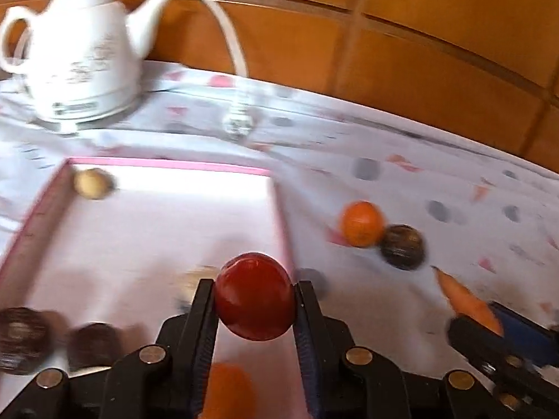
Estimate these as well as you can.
distance from the pink tray at (111, 259) to the tomato at (254, 292) is roughly 16.4 cm
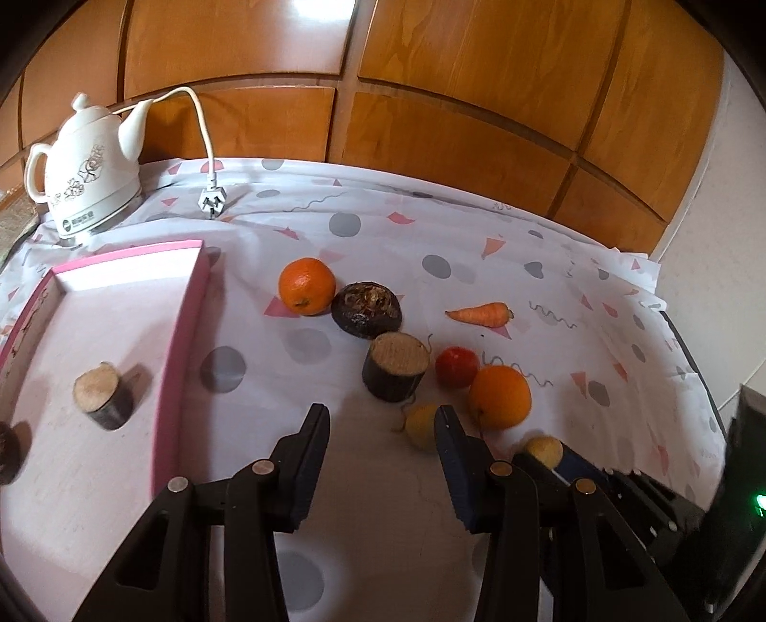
distance from the orange at (307, 282) to the tomato at (456, 366) is roughly 10.7 cm
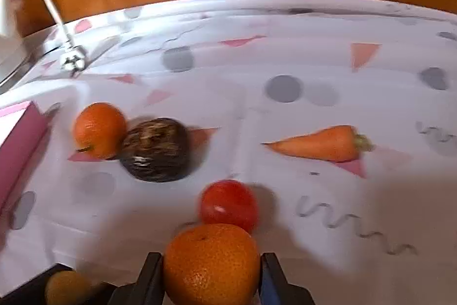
distance from the dark fruit at (156, 150) to the carrot at (338, 144) is roughly 10.5 cm
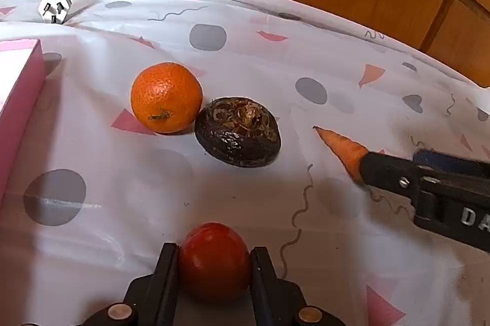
distance from the red tomato at (214, 257) to the orange at (166, 94) is roughly 8.6 cm
